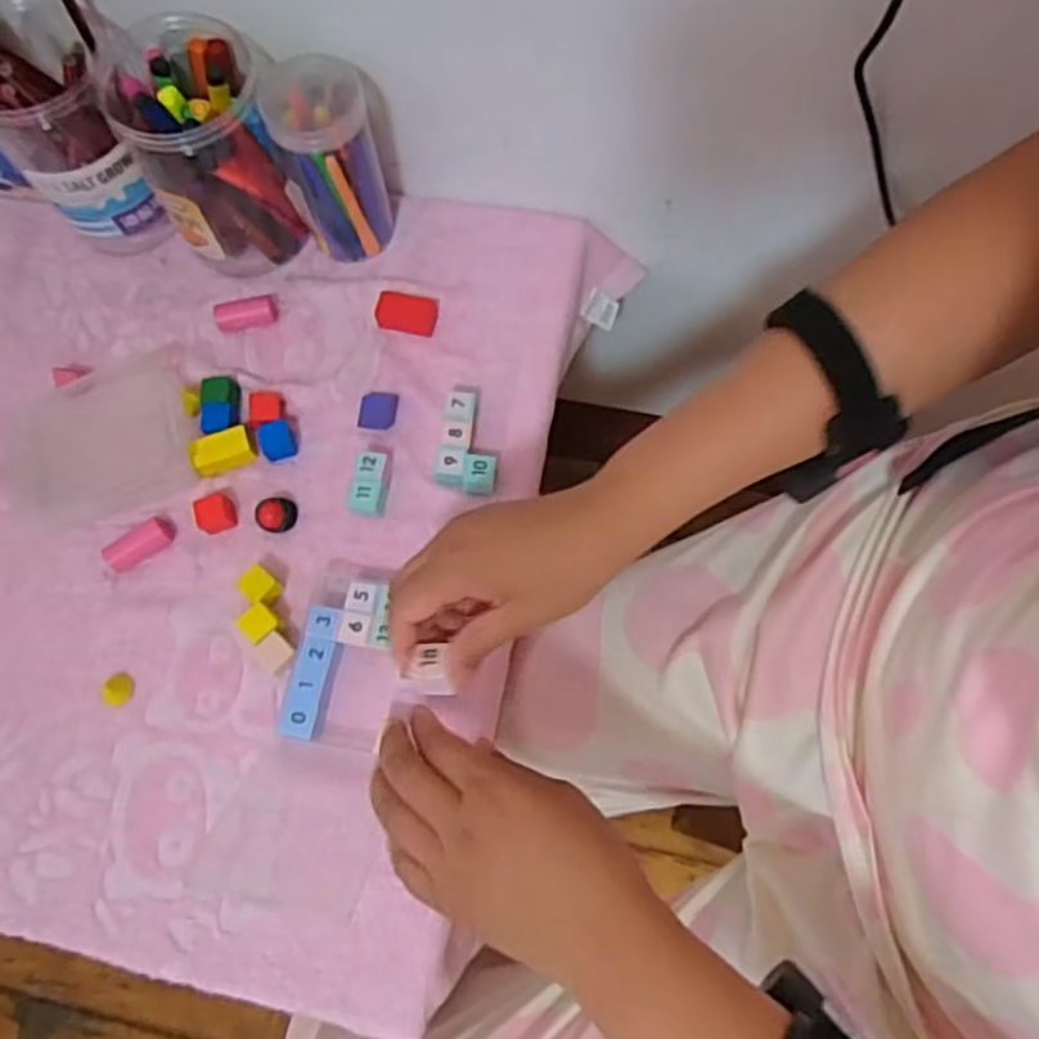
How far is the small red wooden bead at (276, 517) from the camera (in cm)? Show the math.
Edge pixels: (254, 514), (298, 514)
Physical span ≈ 3.0 cm
Span in pixels = 298 - 254 = 44 px
Focal length ≈ 820 px
Distance from the camera = focal length · physical span / span in pixels = 820 · 3.0 / 44 = 55.9 cm
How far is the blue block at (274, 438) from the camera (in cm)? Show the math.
Edge pixels: (277, 419), (277, 462)
Physical span ≈ 3.0 cm
Span in pixels = 462 - 419 = 43 px
Distance from the camera = focal length · physical span / span in pixels = 820 · 3.0 / 43 = 57.2 cm
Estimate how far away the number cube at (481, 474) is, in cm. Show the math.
Edge pixels: (479, 453), (479, 496)
Physical span ≈ 3.0 cm
Span in pixels = 496 - 453 = 43 px
Distance from the camera = focal length · physical span / span in pixels = 820 · 3.0 / 43 = 57.2 cm
